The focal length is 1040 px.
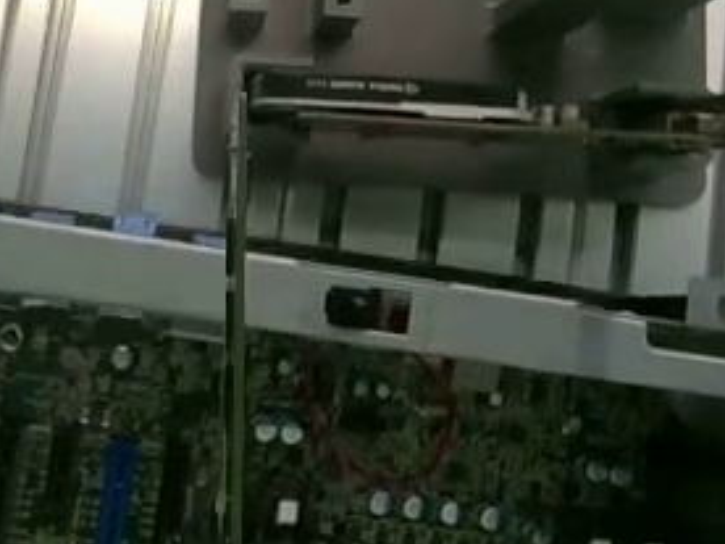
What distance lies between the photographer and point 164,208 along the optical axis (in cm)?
39.7

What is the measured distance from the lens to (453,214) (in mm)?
426

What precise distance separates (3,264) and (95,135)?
0.579 feet

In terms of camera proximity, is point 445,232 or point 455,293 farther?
point 445,232

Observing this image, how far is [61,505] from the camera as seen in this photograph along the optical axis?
0.37m

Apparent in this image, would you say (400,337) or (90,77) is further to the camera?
(90,77)

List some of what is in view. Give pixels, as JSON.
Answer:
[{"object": "ram", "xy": [237, 337]}]

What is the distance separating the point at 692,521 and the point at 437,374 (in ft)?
0.34

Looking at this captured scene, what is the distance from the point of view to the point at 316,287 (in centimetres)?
24.2

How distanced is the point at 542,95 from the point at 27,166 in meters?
0.21

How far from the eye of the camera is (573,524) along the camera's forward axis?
1.347ft

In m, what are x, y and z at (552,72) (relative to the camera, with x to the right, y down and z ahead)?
(0.075, -0.081, 0.429)

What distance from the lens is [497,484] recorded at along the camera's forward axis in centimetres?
40.7

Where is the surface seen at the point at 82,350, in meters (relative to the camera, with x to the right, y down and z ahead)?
(-0.103, 0.029, 0.374)

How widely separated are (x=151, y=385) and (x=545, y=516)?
15.5 cm

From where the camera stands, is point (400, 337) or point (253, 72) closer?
point (400, 337)

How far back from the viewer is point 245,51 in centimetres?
39.7

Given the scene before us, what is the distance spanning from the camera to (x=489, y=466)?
407 millimetres
